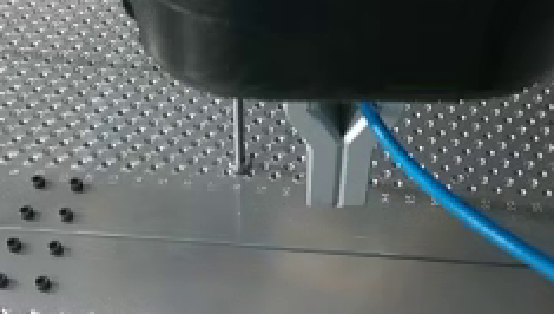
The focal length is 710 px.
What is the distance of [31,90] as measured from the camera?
2.118 ft

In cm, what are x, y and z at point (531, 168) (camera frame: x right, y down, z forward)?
(21.3, 1.0, 59.9)

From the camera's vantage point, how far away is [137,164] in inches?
23.33

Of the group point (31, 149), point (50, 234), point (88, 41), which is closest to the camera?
point (50, 234)

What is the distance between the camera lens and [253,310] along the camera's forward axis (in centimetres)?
50.7

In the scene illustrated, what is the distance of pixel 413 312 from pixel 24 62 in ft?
1.374

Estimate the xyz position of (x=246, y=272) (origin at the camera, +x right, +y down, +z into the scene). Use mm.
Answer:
(-22, 85, 527)

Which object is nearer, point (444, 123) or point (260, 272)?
point (260, 272)

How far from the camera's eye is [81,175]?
0.582 metres

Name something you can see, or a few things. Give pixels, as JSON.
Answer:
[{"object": "blue cable", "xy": [533, 258]}]

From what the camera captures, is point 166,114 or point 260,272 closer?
point 260,272

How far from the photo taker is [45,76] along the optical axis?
0.658 m

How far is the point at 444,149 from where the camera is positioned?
2.006 ft

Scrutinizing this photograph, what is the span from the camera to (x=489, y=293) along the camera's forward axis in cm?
51.9

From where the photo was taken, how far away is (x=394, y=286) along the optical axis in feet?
1.711

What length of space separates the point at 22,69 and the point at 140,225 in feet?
0.712

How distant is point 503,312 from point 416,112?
20.2 cm

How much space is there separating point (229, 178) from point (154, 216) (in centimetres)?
6.9
